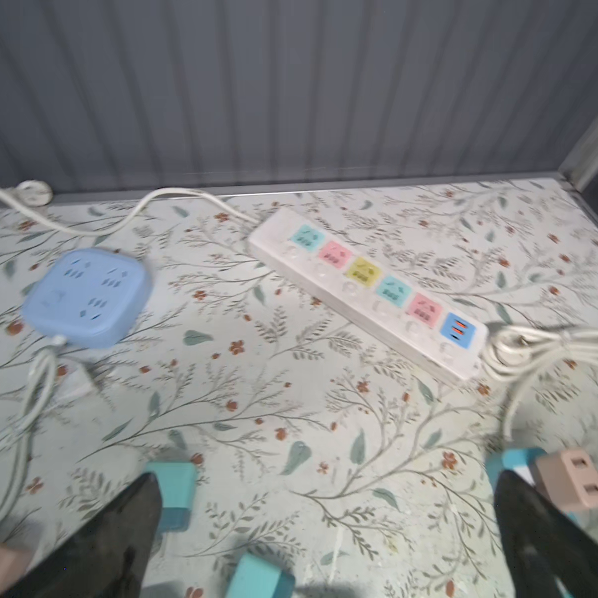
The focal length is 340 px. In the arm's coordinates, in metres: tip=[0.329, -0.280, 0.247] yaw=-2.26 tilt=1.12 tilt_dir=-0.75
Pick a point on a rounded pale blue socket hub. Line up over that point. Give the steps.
Rounded pale blue socket hub: at (88, 295)
Spot straight below the gripper: (290, 547)
Offset right in the image ~ -0.221 m
Offset up in the image ~ 0.200 m
Image right, in the arm's axes = (cos(yaw), sin(yaw)) = (cos(-2.26), sin(-2.26)) = (-0.636, -0.772)
Image up, in the arm's axes = (-sin(yaw), cos(yaw)) = (0.772, -0.636)
Move = offset right * image right + offset up * image up = -0.221 * (-0.636, -0.772) + 0.200 * (0.772, -0.636) = (0.295, 0.043) m
Target = tip + move = (0.329, -0.280) + (0.295, 0.043) = (0.624, -0.237) m
Length of the move = sqrt(0.295**2 + 0.043**2) = 0.298 m
Lined up before the move (within 0.02 m)? 0.298 >= 0.02, so no
